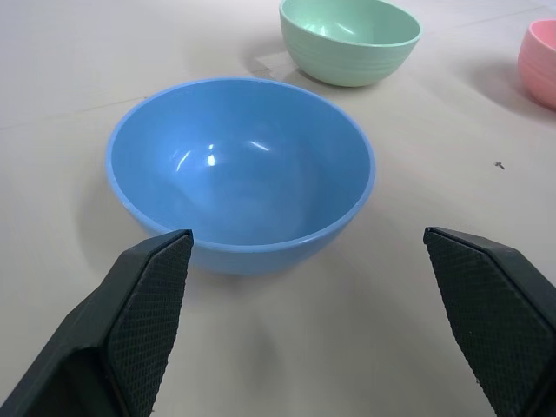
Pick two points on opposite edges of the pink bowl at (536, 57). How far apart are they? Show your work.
True size ≈ 7.4 cm
Opposite edges: (536, 21), (536, 99)
Size in pixels = 99 - 21 = 78 px
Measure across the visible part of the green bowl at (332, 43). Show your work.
True size ≈ 10.4 cm
Opposite edges: (286, 43), (415, 43)
Size in pixels = 415 - 286 = 129 px
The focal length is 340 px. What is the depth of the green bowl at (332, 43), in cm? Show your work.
Distance from the camera = focal length · true size / size in pixels = 340 · 10.4 / 129 = 27.4 cm
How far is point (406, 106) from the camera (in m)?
0.309
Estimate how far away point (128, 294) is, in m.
0.064
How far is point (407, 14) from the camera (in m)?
0.305
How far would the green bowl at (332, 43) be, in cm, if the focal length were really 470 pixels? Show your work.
Distance from the camera = focal length · true size / size in pixels = 470 · 10.4 / 129 = 37.9 cm
